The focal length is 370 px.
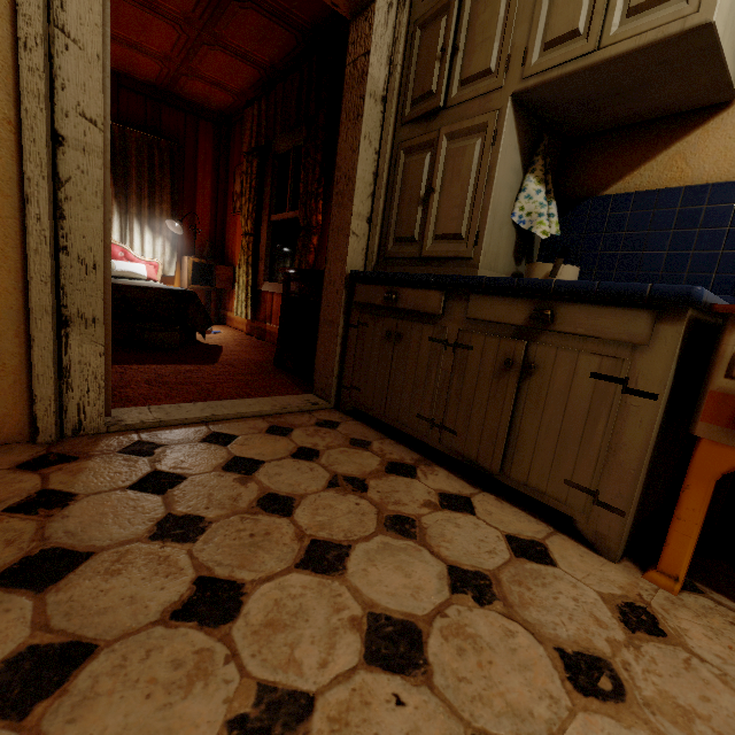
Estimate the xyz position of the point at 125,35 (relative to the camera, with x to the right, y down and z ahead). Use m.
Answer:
(-2.42, -3.33, 3.68)

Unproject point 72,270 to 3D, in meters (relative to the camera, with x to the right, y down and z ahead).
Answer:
(-1.06, -0.35, 1.33)

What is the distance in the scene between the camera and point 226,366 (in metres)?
2.91

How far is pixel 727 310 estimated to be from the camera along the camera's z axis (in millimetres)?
895

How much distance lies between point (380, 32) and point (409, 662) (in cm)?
255

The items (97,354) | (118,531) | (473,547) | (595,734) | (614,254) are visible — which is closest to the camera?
(595,734)

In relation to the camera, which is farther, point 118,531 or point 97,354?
point 97,354

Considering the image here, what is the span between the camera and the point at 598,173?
168cm

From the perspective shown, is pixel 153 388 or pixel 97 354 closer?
pixel 97 354

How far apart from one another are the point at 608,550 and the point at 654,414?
1.44 ft

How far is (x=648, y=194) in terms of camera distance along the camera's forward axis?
1520 mm

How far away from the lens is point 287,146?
396 centimetres

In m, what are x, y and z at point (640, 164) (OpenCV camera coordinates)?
(1.16, -0.86, 1.56)

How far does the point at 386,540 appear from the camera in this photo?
1.06 metres

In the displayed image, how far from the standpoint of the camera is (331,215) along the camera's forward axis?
7.06 feet

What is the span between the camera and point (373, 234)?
2.09 m

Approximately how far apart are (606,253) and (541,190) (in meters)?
0.41

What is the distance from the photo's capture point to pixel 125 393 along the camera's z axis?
2006 millimetres

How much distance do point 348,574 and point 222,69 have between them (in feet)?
17.0

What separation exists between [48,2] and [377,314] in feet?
5.07

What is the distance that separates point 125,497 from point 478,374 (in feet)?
4.10

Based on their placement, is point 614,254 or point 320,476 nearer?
point 320,476

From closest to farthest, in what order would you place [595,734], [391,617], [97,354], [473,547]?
[595,734] < [391,617] < [473,547] < [97,354]
